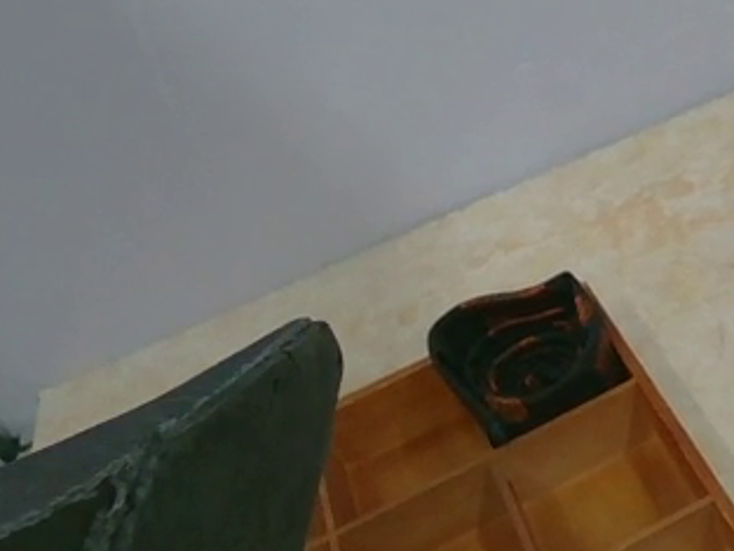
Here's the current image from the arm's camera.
What's the camera depth reading for the spot at pixel column 578, row 479 in cm? Reply in plain English.
The distance from the camera to the spot at pixel column 578, row 479 is 52.3 cm.

Is the separation between the spot at pixel column 193, row 123 and the camera under 200 cm?
yep

Between the spot at pixel column 418, row 55 and the spot at pixel column 498, row 376, which is further from where the shot was taken? Reply in plain English.
In this photo, of the spot at pixel column 498, row 376 and the spot at pixel column 418, row 55, the more distant one is the spot at pixel column 418, row 55.

please estimate depth for the spot at pixel column 512, row 310
Answer in cm. Reply in plain English.
Looking through the camera, the spot at pixel column 512, row 310 is about 55.1 cm away.

Kindly provide the distance between the spot at pixel column 12, row 240 and the spot at pixel column 418, row 55. Answer in cm. Reply in plain English.
The 3D distance between the spot at pixel column 12, row 240 and the spot at pixel column 418, row 55 comes to 28.6 cm.

Distance of the spot at pixel column 12, row 240 from the lens in cm? Reply in plain English.
The camera sees the spot at pixel column 12, row 240 at a depth of 72.4 cm.

how far is the spot at pixel column 512, row 310 from the spot at pixel column 193, row 123 in real life
Answer in cm. Reply in plain English.
The actual distance between the spot at pixel column 193, row 123 and the spot at pixel column 512, row 310 is close to 26.5 cm.

